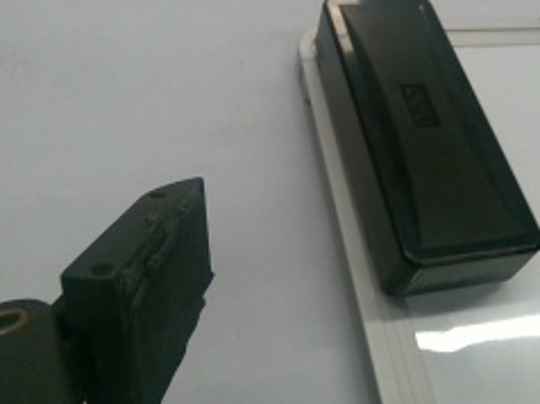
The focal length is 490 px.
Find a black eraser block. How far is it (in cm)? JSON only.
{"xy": [452, 232], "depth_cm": 15.5}
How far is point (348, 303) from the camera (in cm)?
17.6
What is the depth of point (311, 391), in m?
0.158
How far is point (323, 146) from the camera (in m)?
0.200
